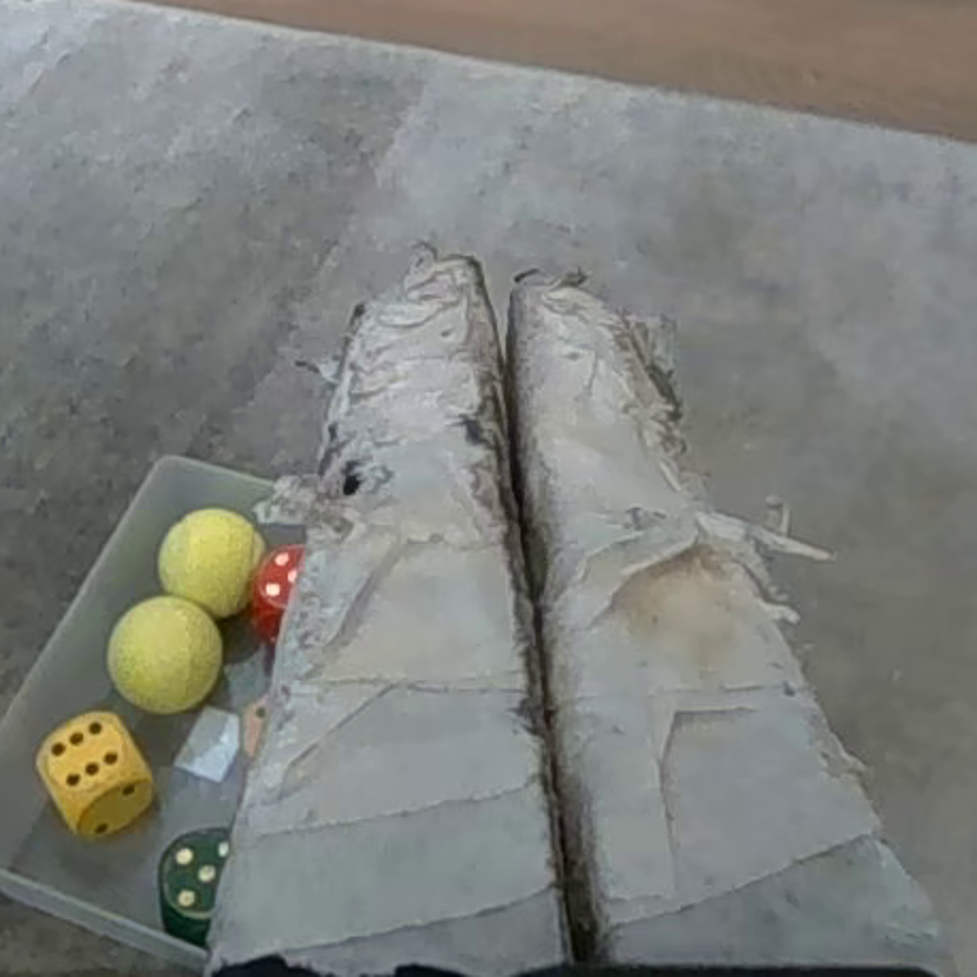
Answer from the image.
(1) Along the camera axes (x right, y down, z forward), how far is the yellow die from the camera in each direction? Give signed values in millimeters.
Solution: (-153, 200, 745)
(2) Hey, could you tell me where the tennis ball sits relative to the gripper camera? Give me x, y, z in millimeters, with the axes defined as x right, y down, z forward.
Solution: (-118, 138, 788)
